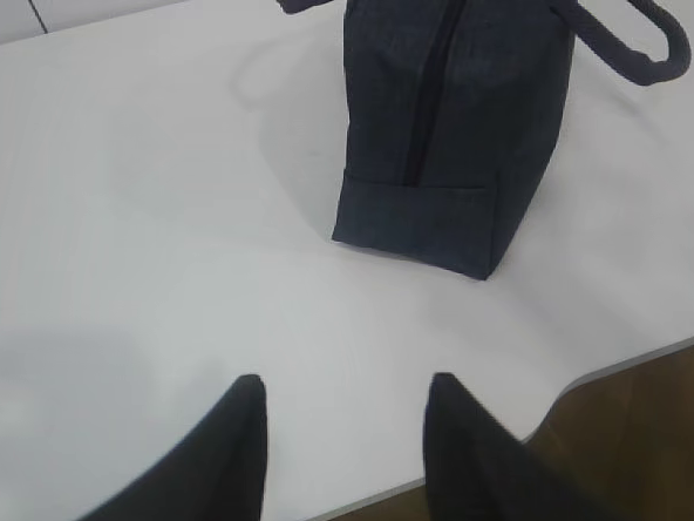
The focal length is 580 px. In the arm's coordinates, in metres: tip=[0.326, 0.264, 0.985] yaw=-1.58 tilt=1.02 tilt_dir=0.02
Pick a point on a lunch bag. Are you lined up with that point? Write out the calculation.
Lunch bag: at (440, 151)
Where the gripper would land if lowered vertically: below the picture
Error right in the picture: about 0.057 m
Error up in the picture: about 0.229 m
Picture right, in the arm's axes = (cos(yaw), sin(yaw)) = (cos(-1.58), sin(-1.58)) = (-0.009, -1.000)
Picture up, in the arm's axes = (-sin(yaw), cos(yaw)) = (1.000, -0.009)
Move = error right * picture right + error up * picture up = 0.057 * (-0.009, -1.000) + 0.229 * (1.000, -0.009) = (0.228, -0.059) m
New position = tip + move = (0.326, 0.264) + (0.228, -0.059) = (0.554, 0.205) m
Distance to move = sqrt(0.228^2 + (-0.059)^2) = 0.236 m
Lined up (within 0.02 m)? 0.236 >= 0.02, so no
